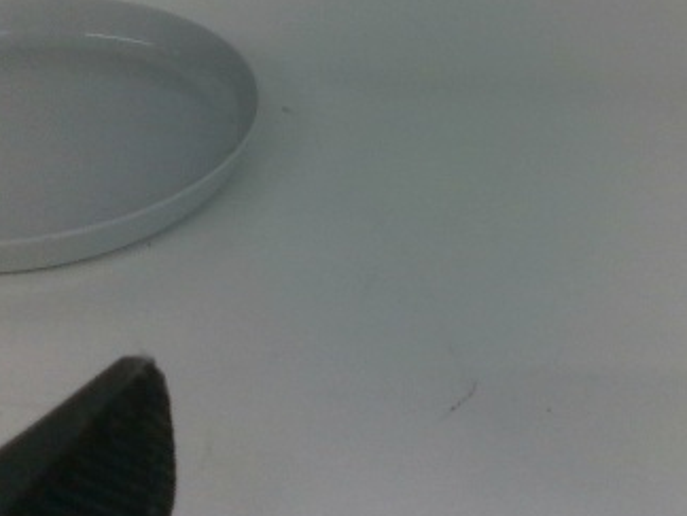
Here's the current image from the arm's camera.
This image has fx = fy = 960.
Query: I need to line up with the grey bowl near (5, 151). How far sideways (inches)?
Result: left by 6.9
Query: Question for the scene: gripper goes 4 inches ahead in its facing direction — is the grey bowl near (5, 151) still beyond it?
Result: Yes.
